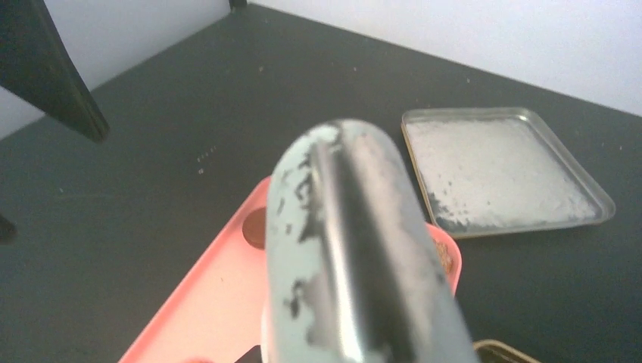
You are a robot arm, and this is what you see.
camera to the surface at column 615, row 175 longer than camera to the surface at column 189, row 41?
A) No
B) Yes

A

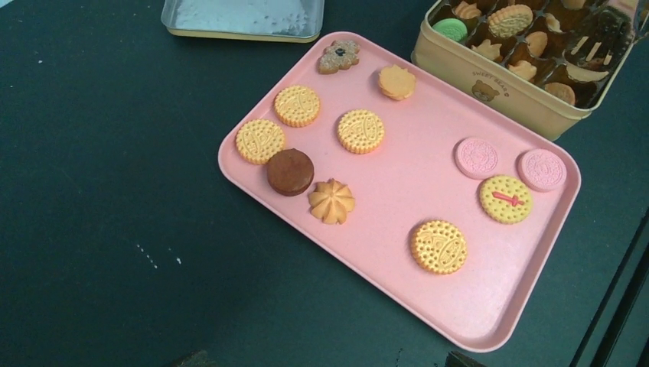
camera to the surface at column 483, row 289 longer than camera to the surface at column 130, row 86?
A) No
B) Yes

A

